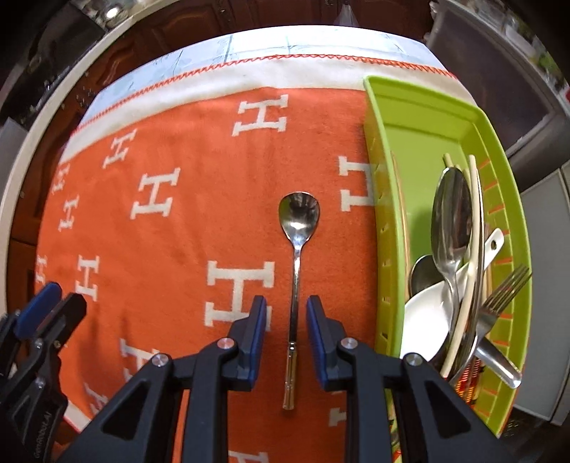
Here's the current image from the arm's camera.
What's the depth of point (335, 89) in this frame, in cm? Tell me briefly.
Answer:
Approximately 16.5 cm.
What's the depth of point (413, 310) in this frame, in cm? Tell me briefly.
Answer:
Approximately 10.5 cm.
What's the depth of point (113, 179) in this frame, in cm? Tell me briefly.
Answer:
Approximately 17.1 cm.
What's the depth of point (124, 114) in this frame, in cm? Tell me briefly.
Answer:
Approximately 19.6 cm.
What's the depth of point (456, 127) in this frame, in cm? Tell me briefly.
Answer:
Approximately 12.9 cm.
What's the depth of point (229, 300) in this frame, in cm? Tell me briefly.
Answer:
Approximately 13.6 cm.
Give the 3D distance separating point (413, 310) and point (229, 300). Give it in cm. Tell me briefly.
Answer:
roughly 11.3 cm
